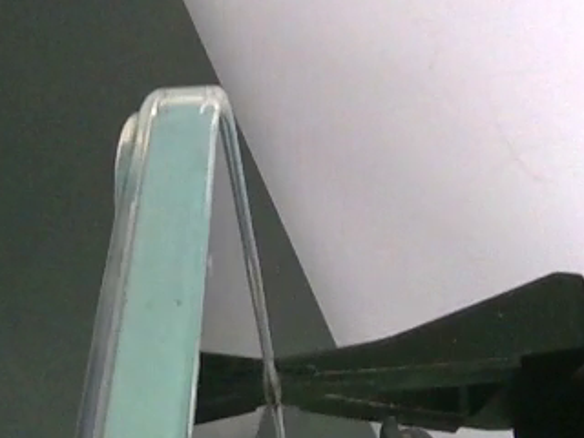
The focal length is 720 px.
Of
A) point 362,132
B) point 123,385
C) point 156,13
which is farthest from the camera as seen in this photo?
point 362,132

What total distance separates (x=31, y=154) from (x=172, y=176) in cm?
35.6

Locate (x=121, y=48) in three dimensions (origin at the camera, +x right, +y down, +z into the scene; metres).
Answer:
(-0.129, -0.129, 0.536)

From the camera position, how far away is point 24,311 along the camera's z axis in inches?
14.45

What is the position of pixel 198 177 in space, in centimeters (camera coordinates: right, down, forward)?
(-1.2, -0.5, 8.8)

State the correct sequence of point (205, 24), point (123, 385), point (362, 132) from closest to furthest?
point (123, 385) < point (362, 132) < point (205, 24)

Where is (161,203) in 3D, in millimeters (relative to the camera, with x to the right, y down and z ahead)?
(-16, -2, 85)

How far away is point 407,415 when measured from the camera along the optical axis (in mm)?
186

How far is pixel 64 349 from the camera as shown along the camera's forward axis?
0.380 metres

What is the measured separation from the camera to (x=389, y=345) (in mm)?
167

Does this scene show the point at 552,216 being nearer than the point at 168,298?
No

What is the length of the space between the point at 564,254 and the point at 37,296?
17.31 inches

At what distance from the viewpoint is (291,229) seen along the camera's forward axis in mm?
716

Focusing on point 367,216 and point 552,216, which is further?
point 367,216

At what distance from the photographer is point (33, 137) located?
42.1cm

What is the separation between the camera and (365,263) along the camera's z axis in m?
0.692

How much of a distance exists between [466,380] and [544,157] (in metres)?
0.484

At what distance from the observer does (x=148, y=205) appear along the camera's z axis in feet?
0.276

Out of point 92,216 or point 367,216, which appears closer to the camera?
point 92,216

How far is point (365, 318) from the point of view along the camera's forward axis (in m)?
0.702

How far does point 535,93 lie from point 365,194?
17.3cm
